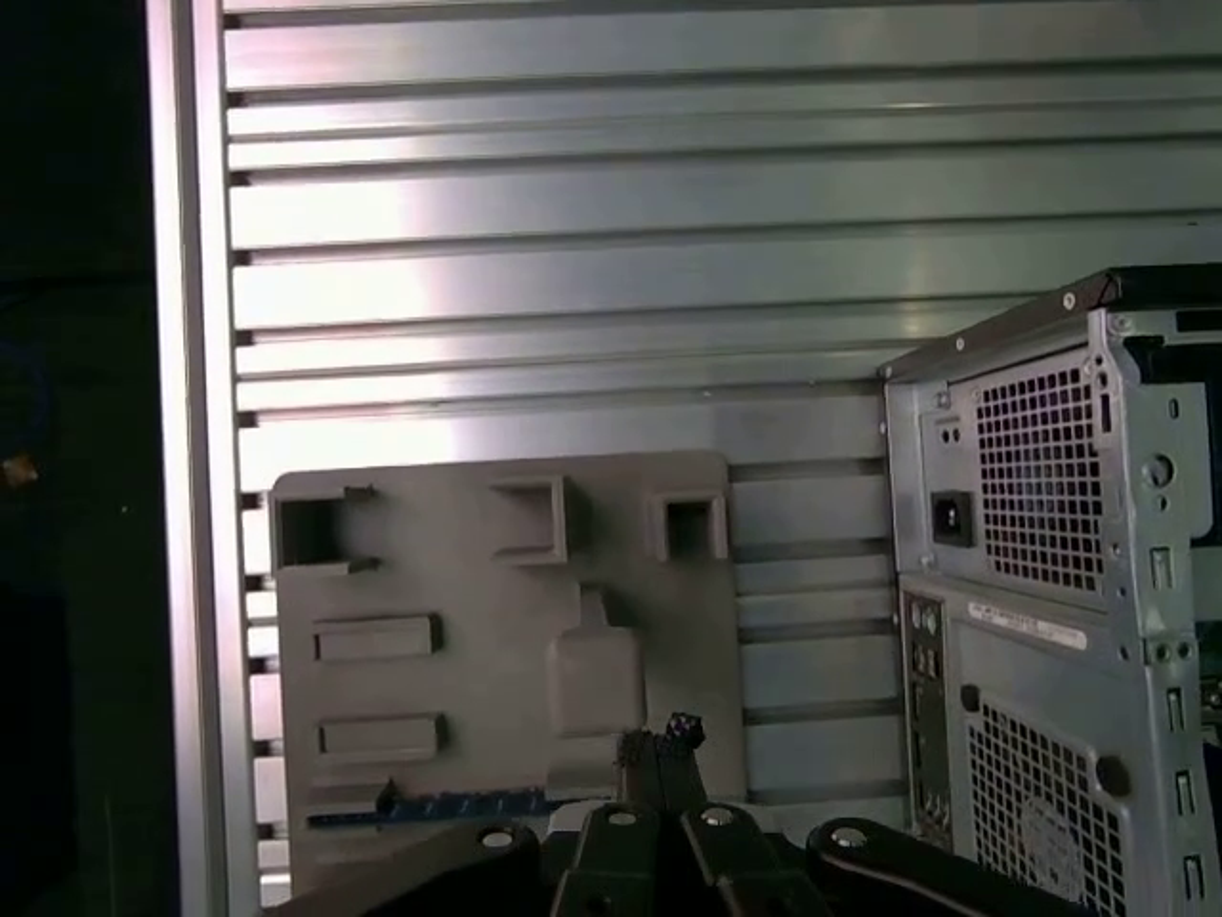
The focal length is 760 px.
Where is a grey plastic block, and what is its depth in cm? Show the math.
Pixel: (510, 629)
Opposite edges: (282, 681), (737, 654)
Apparent size = √((737 − 282)² + (681 − 654)²) = 456 px
True size ≈ 21.7 cm
Depth = focal length × true size / apparent size = 760 × 21.7 / 456 = 36.2 cm
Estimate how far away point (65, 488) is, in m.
1.165
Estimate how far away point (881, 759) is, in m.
0.370
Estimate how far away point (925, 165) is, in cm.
38.1
